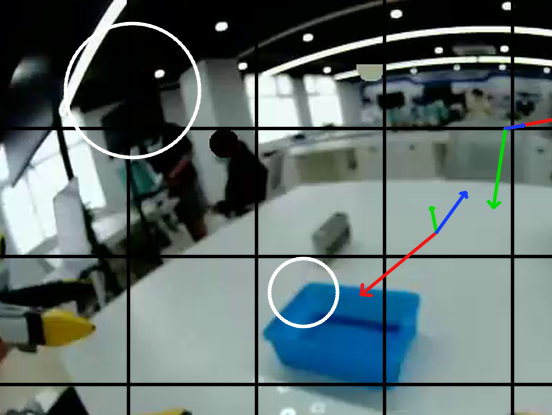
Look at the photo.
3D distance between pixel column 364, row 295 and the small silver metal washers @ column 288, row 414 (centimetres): 19
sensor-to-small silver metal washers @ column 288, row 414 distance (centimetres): 25
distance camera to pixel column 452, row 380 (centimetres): 23
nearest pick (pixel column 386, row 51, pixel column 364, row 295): pixel column 364, row 295
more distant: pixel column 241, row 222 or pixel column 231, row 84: pixel column 231, row 84
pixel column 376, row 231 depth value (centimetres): 63
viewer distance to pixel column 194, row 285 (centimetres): 59
